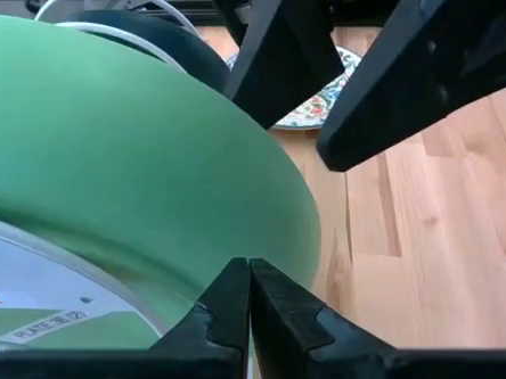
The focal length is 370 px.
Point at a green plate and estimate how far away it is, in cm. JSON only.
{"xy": [101, 154], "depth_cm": 9.7}
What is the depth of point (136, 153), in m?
0.099
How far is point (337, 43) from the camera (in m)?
0.547
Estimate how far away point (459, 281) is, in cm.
31.1
